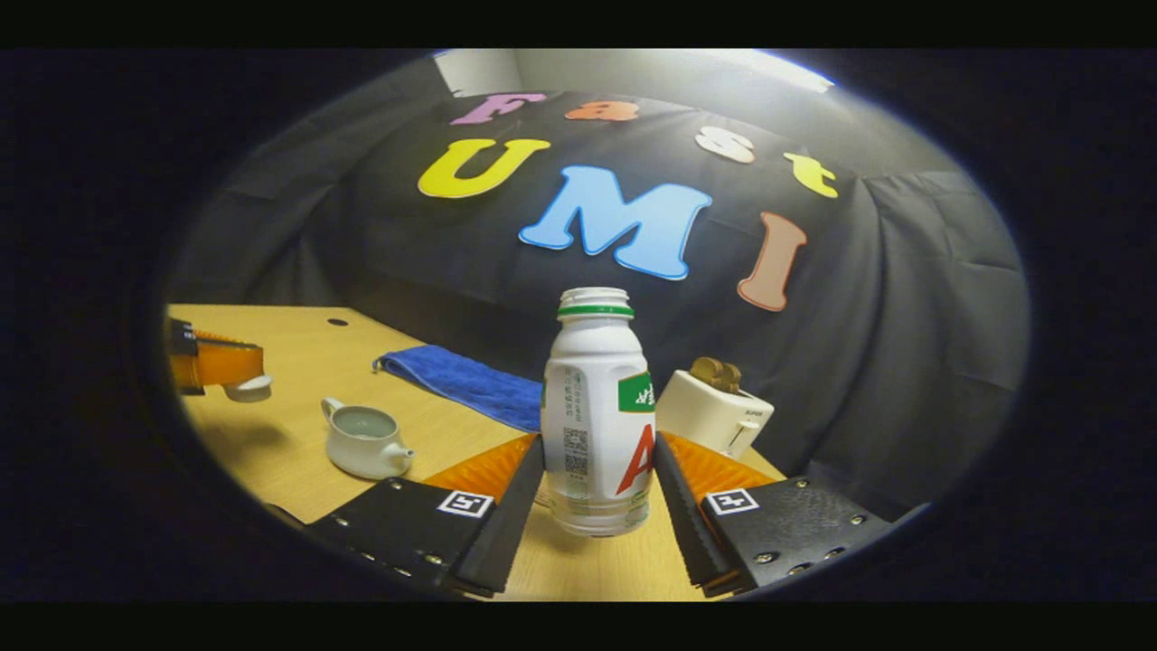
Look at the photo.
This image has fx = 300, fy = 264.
To grasp the bottle, what opening width is needed? Reply in plain English. The true width of the bottle is 5.3 centimetres.
How far away from the viewer does the bottle sit? Reply in plain English. From where the picture was taken, the bottle is about 12.3 centimetres away.
